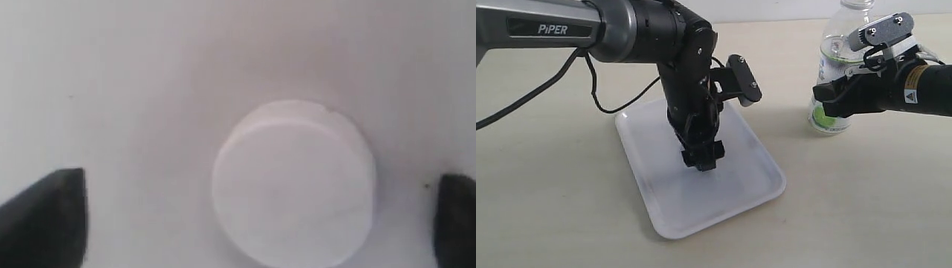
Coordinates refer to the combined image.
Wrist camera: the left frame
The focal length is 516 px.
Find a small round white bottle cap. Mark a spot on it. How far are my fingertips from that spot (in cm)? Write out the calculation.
Where the fingertips would meet: at (269, 209), depth ≈ 12.0 cm
Small round white bottle cap: at (294, 185), depth ≈ 12.2 cm
Forward = object depth − fingertip depth = 12.2 − 12.0 = 0.2 cm
Right of the fingertips ≈ 0.6 cm
Down from the fingertips ≈ -0.5 cm
Straight-line distance = √(forward² + right² + down²) = √(0.2² + 0.6² + (-0.5)²) = 0.8 cm
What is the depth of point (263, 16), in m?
0.121
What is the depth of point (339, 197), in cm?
12.0
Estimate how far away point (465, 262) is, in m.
0.103
